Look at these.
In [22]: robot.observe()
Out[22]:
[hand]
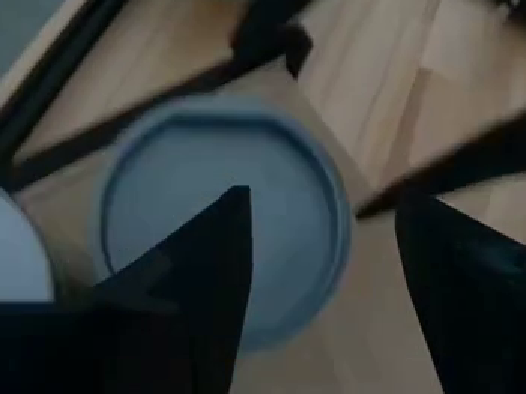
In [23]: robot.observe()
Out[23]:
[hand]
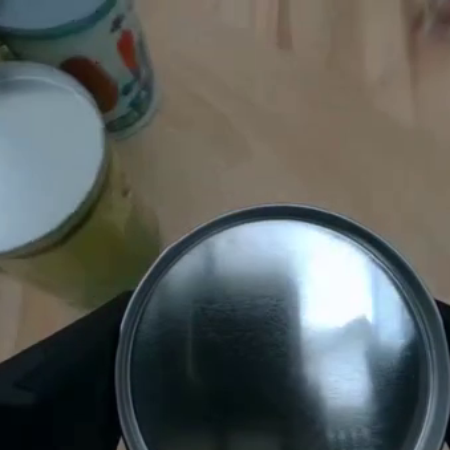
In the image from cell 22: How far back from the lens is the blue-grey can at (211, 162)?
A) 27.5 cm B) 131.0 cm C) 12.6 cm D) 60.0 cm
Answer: C
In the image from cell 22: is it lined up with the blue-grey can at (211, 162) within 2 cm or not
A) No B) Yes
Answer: A
